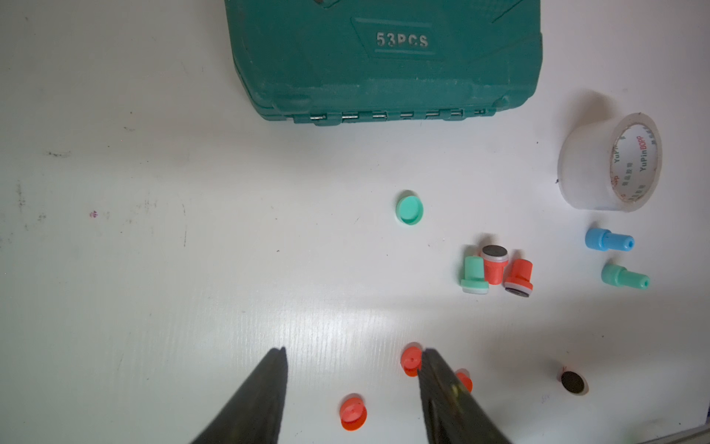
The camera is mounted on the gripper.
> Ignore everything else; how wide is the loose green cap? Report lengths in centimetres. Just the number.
2.8
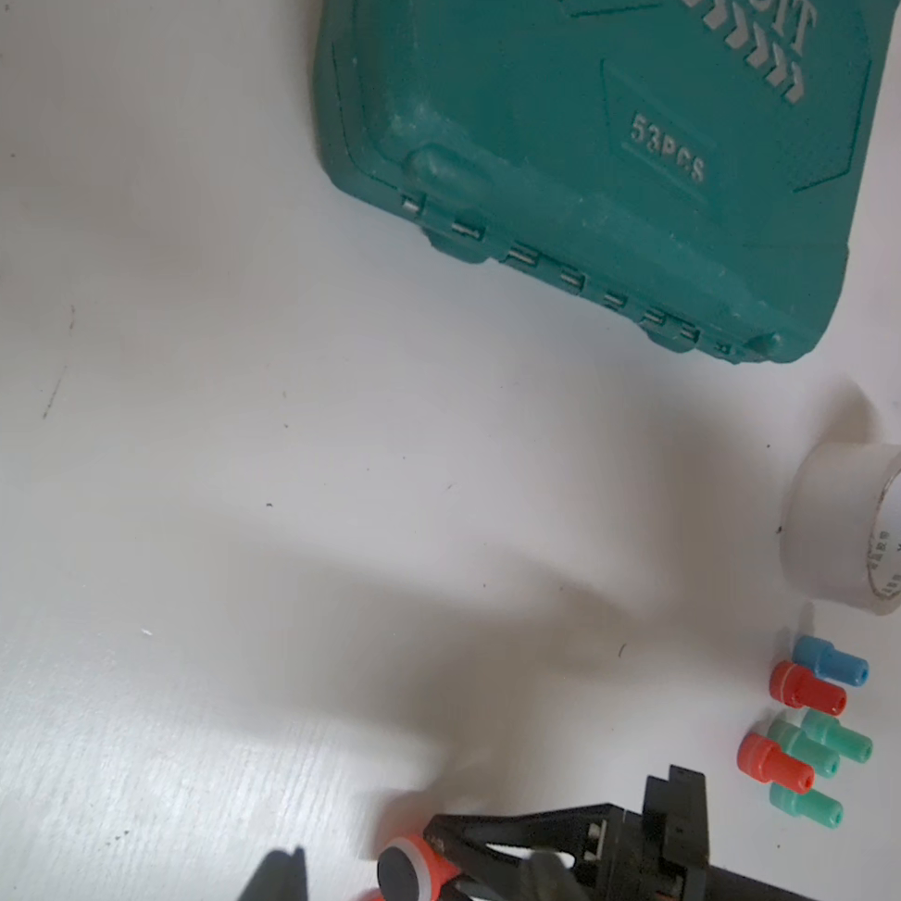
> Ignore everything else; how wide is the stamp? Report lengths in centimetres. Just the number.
2.7
